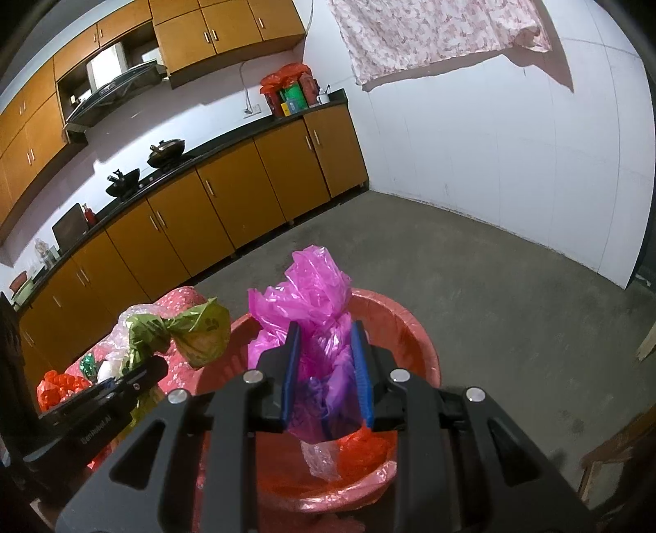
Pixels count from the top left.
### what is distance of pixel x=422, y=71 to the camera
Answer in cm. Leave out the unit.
87.1

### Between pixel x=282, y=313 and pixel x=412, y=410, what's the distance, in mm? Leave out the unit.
87

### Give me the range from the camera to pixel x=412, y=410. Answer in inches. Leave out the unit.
2.4

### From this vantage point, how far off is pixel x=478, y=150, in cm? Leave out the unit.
90.3

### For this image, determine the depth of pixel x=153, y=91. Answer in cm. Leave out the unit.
123.3

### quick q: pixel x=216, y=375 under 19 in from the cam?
yes

